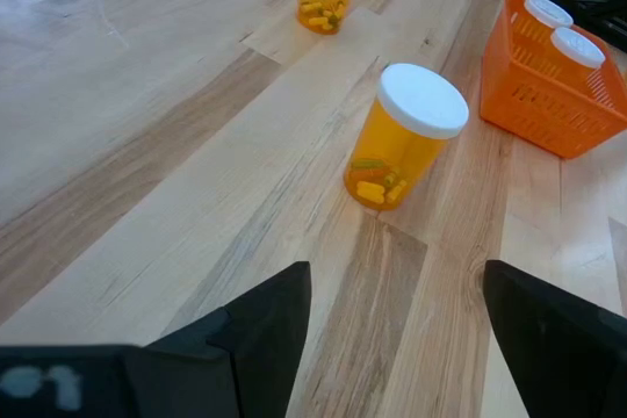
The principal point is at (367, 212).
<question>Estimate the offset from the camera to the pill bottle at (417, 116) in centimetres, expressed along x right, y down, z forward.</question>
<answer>(2.1, -4.1, 16.1)</answer>
